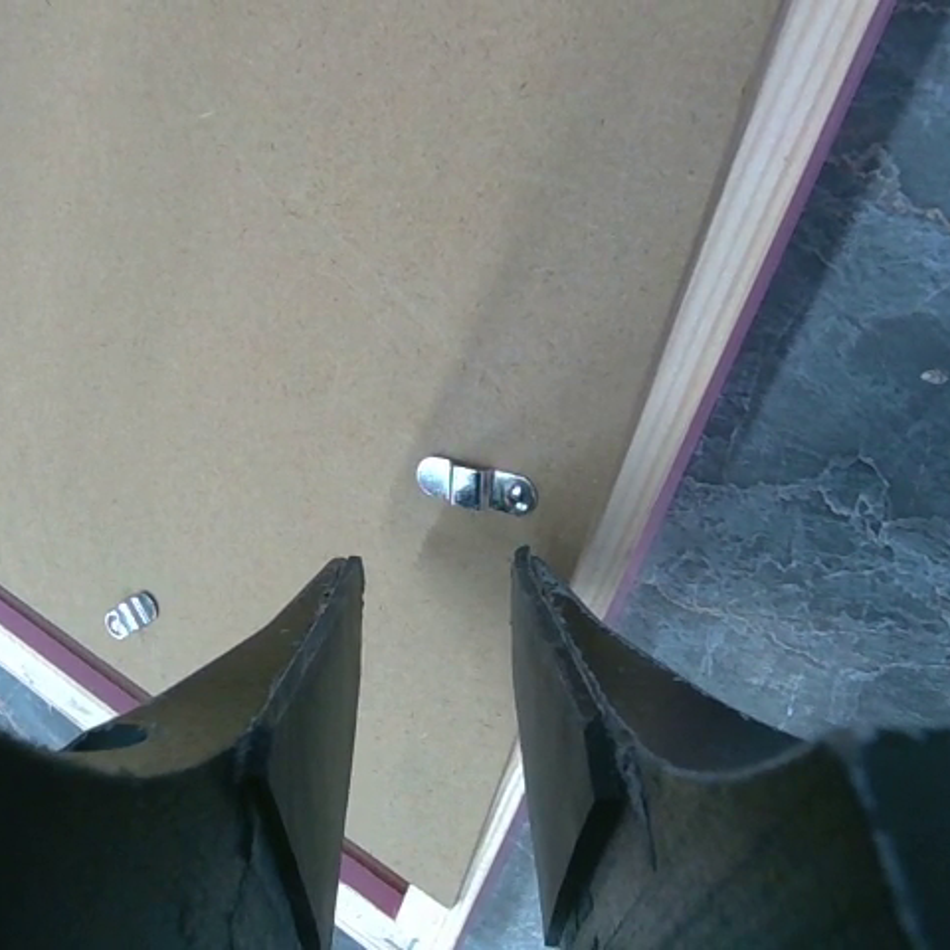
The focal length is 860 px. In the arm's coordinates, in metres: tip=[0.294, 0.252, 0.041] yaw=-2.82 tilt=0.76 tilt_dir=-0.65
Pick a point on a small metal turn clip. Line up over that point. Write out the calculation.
Small metal turn clip: pixel (470, 485)
Going straight down, the gripper lands at: (468, 550)
Error right in the picture: about 0.001 m
Error up in the picture: about 0.013 m
Picture right, in the arm's axes = (cos(yaw), sin(yaw)) = (cos(-2.82), sin(-2.82)) = (-0.949, -0.316)
Picture up, in the arm's axes = (-sin(yaw), cos(yaw)) = (0.316, -0.949)
Move = error right * picture right + error up * picture up = 0.001 * (-0.949, -0.316) + 0.013 * (0.316, -0.949) = (0.003, -0.013) m
Target = tip + move = (0.294, 0.252) + (0.003, -0.013) = (0.297, 0.239) m
Length of the move = sqrt(0.003^2 + (-0.013)^2) = 0.013 m
Lined up already (within 0.02 m)? 0.013 < 0.02, so yes
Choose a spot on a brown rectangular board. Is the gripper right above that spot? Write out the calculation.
Brown rectangular board: pixel (149, 266)
Going straight down, the gripper lands at: (468, 550)
Error right in the picture: about -0.076 m
Error up in the picture: about 0.051 m
Picture right, in the arm's axes = (cos(yaw), sin(yaw)) = (cos(-2.82), sin(-2.82)) = (-0.949, -0.316)
Picture up, in the arm's axes = (-sin(yaw), cos(yaw)) = (0.316, -0.949)
Move = error right * picture right + error up * picture up = -0.076 * (-0.949, -0.316) + 0.051 * (0.316, -0.949) = (0.088, -0.024) m
Target = tip + move = (0.294, 0.252) + (0.088, -0.024) = (0.382, 0.228) m
Length of the move = sqrt(0.088^2 + (-0.024)^2) = 0.091 m
Lined up (within 0.02 m)? 0.091 >= 0.02, so no
